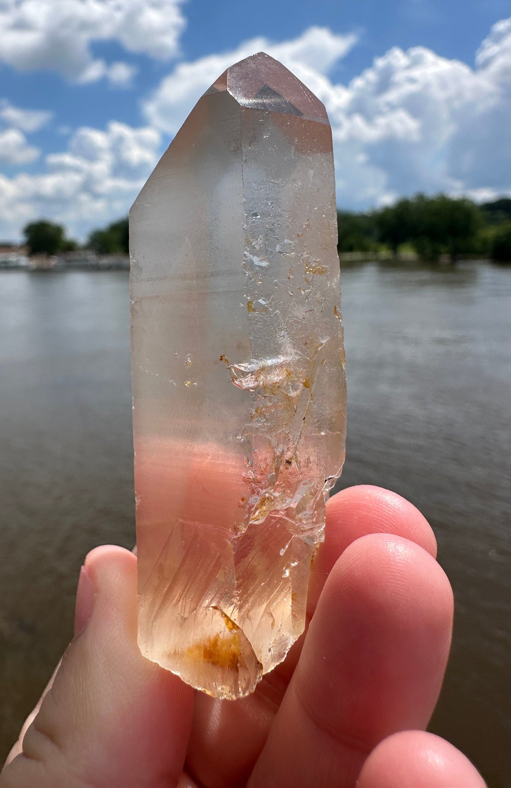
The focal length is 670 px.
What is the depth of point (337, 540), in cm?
10.3
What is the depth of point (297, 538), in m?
0.098
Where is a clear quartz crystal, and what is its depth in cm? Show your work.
Pixel: (234, 379)
Edge pixels: (220, 696), (253, 57)
Size in pixels = sqrt((253 - 220)^2 + (696 - 57)^2) = 640 px
Physical size ≈ 8.9 cm
Distance = focal length * physical size / size in pixels = 670 * 8.9 / 640 = 9.3 cm
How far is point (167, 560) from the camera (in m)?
0.097
